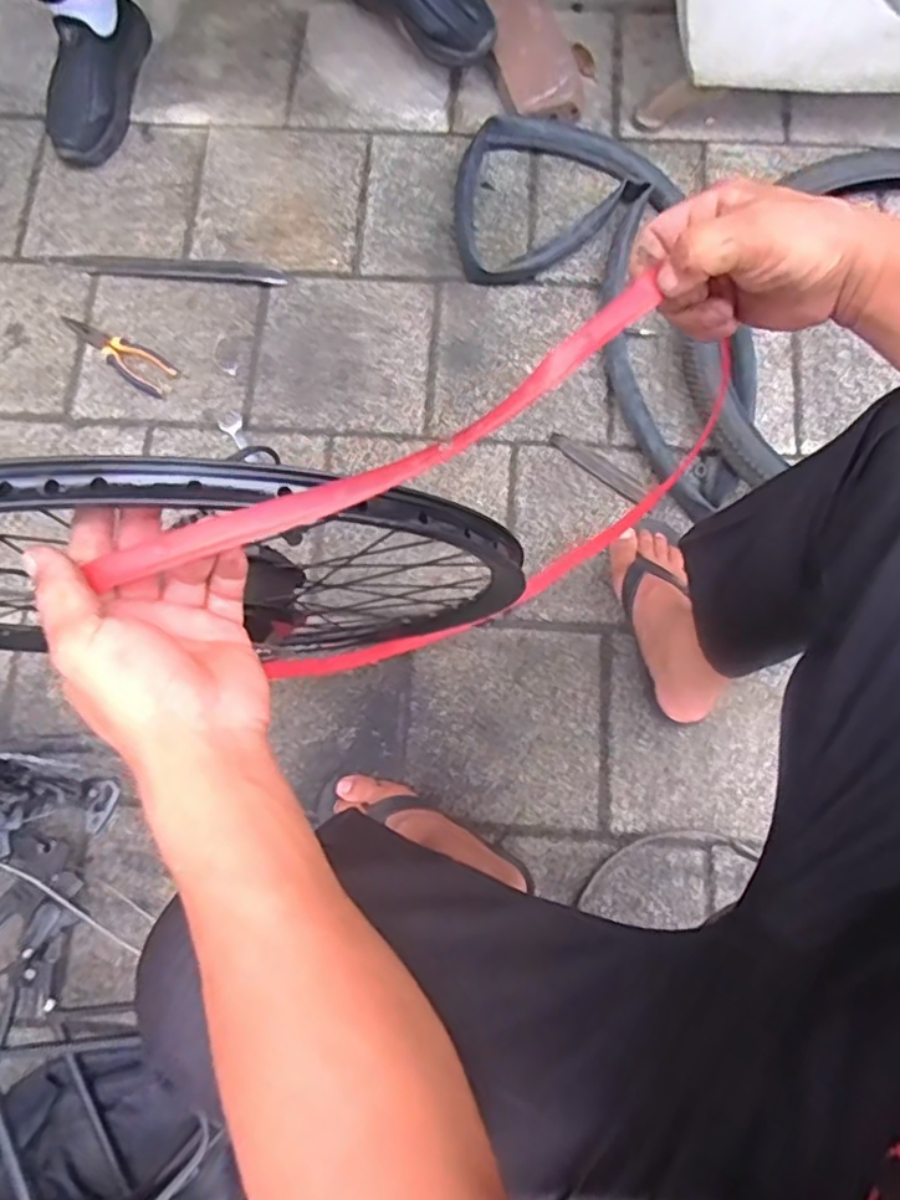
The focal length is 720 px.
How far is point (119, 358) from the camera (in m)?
0.991
